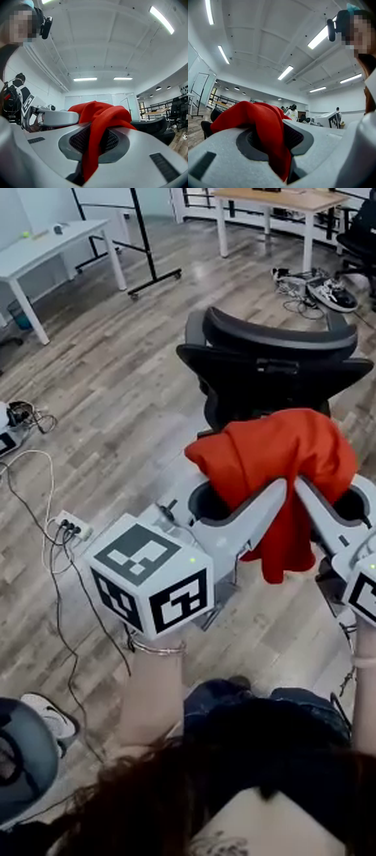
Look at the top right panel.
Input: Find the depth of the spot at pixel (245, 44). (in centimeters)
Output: about 185.9 centimeters
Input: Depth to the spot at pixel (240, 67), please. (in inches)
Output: about 130.4 inches
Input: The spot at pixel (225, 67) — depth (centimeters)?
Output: about 274.1 centimeters
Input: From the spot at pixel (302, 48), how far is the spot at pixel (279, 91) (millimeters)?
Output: about 3262 millimeters
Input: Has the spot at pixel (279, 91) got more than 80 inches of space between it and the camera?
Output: yes
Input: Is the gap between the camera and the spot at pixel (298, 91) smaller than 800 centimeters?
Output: yes
